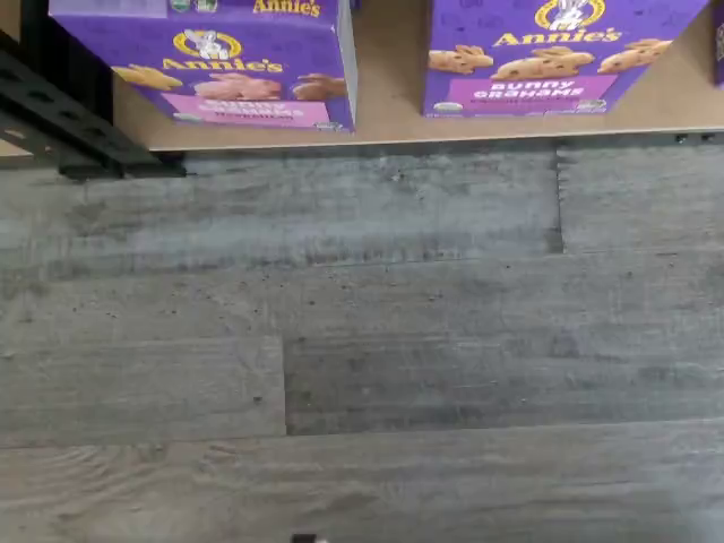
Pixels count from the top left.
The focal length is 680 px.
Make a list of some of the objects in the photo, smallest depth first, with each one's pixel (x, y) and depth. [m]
- purple cracker box: [273, 63]; 0.375 m
- purple cracker box: [488, 58]; 0.401 m

